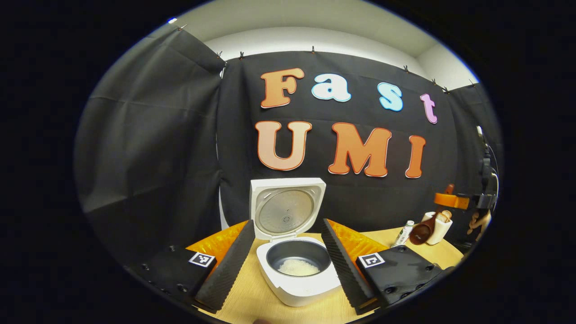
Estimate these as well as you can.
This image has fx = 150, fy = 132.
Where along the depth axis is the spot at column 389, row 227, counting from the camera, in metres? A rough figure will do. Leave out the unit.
0.68

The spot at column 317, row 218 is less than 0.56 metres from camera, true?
No.

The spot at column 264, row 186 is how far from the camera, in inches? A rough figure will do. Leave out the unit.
14

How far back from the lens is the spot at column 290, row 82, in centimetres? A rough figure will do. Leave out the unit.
75

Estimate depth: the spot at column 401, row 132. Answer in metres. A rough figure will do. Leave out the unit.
0.63

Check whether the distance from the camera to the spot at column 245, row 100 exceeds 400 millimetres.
Yes.

